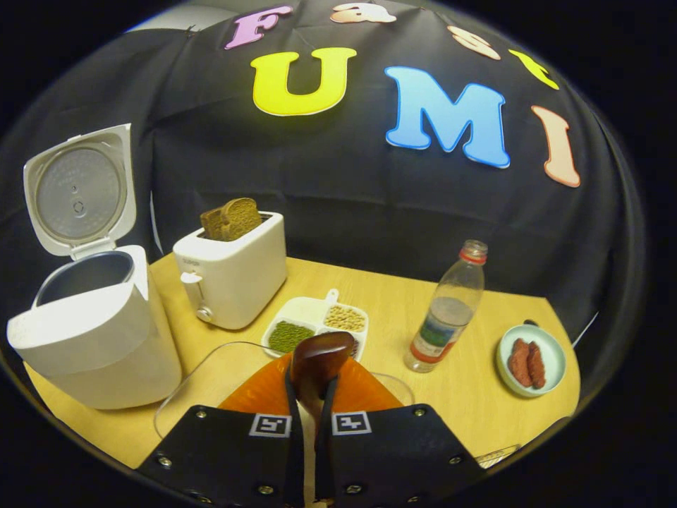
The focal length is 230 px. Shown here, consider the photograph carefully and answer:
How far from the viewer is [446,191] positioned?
55.8 cm

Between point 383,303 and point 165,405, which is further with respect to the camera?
point 383,303

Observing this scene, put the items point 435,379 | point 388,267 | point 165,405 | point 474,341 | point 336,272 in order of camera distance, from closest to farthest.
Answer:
1. point 165,405
2. point 435,379
3. point 474,341
4. point 336,272
5. point 388,267

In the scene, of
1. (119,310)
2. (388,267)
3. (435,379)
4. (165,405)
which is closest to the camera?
(119,310)

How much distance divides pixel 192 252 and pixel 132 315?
6.38 inches

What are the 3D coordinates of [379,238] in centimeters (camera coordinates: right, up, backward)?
(12.1, 5.0, -65.7)

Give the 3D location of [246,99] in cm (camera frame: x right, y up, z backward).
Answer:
(-27.2, 57.3, -52.6)

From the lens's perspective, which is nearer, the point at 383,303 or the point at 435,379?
the point at 435,379

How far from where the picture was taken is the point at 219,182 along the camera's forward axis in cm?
66.8

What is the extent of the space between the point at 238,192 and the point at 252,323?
50.4 cm

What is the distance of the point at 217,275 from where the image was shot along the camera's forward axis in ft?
0.97

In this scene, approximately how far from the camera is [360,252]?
68.8 centimetres

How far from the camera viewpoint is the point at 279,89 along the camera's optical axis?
506mm

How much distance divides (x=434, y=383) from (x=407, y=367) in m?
0.06

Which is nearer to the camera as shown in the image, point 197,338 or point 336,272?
point 197,338

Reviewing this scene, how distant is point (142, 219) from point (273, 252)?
68.7 cm

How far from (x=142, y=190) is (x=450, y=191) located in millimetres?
1054

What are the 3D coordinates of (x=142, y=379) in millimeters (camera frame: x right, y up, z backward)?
(-220, -167, -148)

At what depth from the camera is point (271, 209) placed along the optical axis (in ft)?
2.23

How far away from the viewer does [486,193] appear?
528 millimetres

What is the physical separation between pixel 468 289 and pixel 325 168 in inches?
20.33

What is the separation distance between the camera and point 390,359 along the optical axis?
0.34 m

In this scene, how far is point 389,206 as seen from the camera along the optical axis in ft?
2.01
